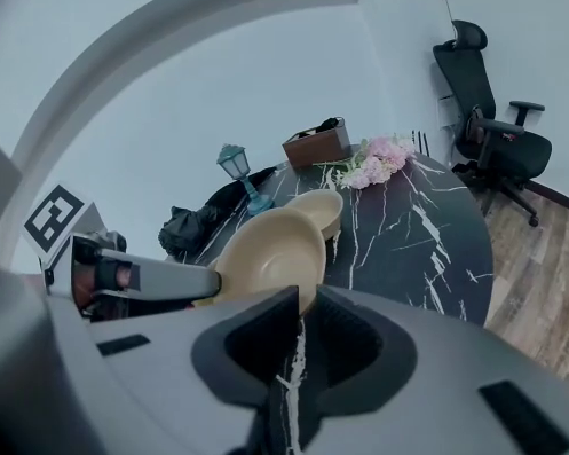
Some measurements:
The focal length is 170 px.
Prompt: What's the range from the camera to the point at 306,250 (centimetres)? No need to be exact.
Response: about 16 cm

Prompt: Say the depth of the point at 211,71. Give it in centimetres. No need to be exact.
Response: about 48 cm

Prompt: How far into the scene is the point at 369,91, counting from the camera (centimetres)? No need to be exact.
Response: about 65 cm

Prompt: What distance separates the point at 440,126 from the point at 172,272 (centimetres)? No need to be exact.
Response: about 145 cm

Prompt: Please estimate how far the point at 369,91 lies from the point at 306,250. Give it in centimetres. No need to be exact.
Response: about 96 cm

